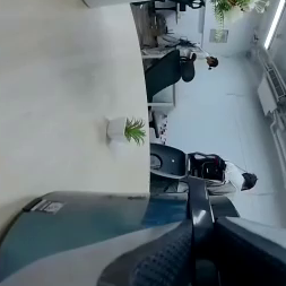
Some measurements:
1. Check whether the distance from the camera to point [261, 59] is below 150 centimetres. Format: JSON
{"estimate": false}
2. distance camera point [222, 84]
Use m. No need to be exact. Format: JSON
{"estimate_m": 4.15}
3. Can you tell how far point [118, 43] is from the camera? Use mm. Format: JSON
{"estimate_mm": 461}
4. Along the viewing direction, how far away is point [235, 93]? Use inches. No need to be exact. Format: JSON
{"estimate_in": 155}
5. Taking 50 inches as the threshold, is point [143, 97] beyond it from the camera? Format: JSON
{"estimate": false}
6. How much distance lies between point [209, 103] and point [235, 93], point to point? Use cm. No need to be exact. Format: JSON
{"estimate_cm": 86}
